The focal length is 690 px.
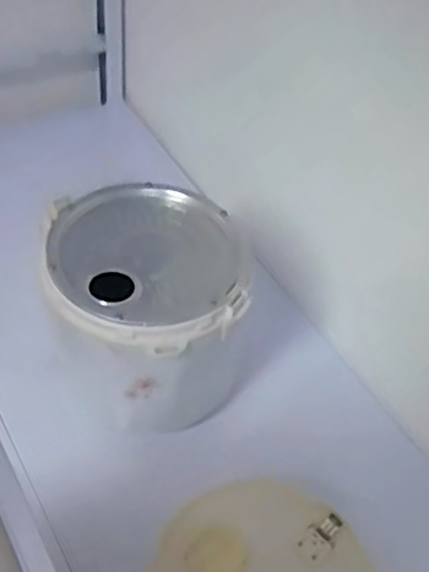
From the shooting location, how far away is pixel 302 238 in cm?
151.0

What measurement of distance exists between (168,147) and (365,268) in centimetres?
53.4

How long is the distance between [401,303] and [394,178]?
29.1 cm

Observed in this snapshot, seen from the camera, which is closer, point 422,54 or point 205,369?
point 205,369

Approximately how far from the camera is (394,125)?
1397mm

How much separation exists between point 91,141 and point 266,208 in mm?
407

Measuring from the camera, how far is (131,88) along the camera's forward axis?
1.18 metres

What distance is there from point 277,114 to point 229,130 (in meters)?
0.09

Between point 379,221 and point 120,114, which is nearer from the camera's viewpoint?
point 120,114

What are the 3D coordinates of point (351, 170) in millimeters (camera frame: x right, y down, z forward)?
(276, -230, 1440)

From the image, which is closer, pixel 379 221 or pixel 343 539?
pixel 343 539

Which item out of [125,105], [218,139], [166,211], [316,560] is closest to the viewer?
[316,560]

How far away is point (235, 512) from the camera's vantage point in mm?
626

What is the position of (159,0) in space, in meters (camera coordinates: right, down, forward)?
(-0.081, -0.414, 1.057)

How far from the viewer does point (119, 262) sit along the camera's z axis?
661mm

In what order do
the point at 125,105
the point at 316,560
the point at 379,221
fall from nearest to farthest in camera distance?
the point at 316,560 → the point at 125,105 → the point at 379,221

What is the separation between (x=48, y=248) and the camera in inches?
25.57

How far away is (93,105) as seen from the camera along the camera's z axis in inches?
47.11

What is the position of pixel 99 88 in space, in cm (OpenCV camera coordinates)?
(-19.1, -32.4, 117.5)

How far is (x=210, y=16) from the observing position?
1136 millimetres

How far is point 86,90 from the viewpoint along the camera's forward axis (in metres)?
1.18

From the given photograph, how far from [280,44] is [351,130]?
25.0 cm

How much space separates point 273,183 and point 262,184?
0.88 inches
